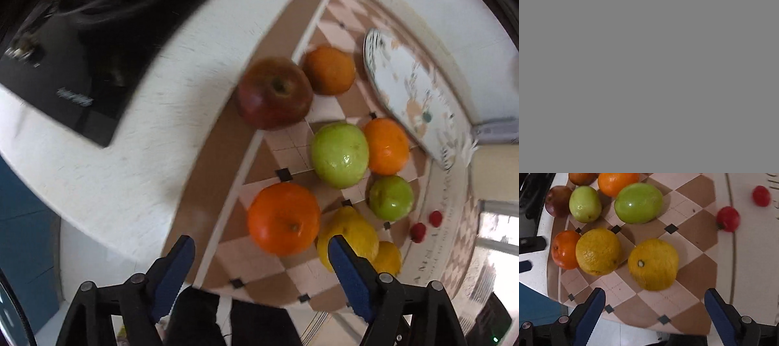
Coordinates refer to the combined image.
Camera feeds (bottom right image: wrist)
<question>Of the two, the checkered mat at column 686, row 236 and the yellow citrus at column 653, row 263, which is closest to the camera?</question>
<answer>Out of the checkered mat at column 686, row 236 and the yellow citrus at column 653, row 263, closest to the camera is the yellow citrus.</answer>
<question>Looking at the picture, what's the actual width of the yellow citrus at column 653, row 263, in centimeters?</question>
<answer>Side to side, the width of the yellow citrus at column 653, row 263 is about 5.3 centimeters.</answer>
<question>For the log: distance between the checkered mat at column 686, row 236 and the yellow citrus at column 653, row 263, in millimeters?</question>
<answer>Measured in 3D, the distance from the checkered mat at column 686, row 236 to the yellow citrus at column 653, row 263 is 71 millimeters.</answer>
